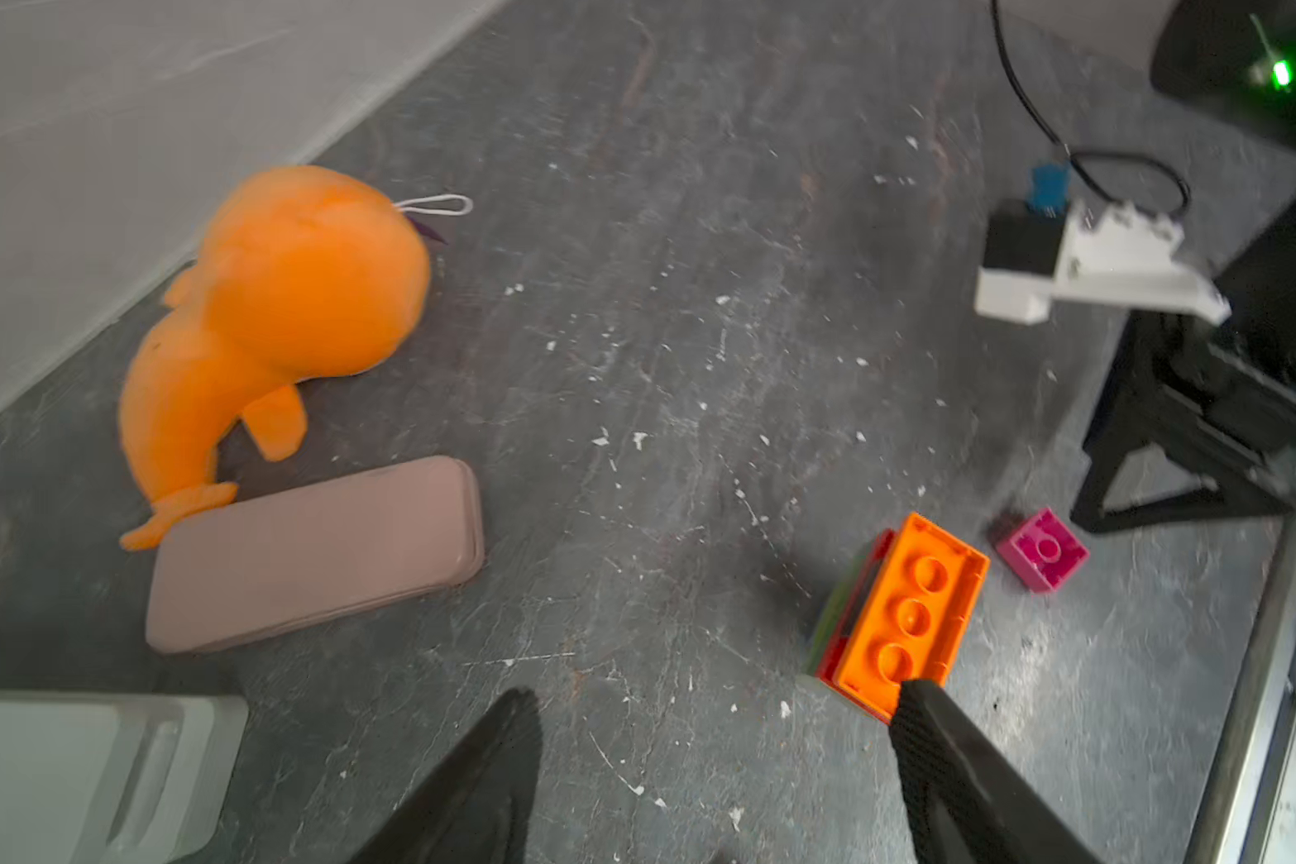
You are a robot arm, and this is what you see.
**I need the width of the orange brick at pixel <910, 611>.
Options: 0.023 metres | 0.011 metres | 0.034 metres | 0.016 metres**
0.034 metres

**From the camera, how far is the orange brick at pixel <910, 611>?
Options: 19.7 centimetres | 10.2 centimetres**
19.7 centimetres

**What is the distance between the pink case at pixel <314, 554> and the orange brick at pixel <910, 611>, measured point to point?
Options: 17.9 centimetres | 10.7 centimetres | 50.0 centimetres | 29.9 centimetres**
29.9 centimetres

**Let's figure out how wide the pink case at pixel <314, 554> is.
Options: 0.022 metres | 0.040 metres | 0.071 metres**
0.071 metres

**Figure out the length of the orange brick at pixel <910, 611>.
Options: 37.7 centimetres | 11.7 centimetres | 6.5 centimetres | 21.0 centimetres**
6.5 centimetres

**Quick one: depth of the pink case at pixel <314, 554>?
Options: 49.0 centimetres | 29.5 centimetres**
29.5 centimetres

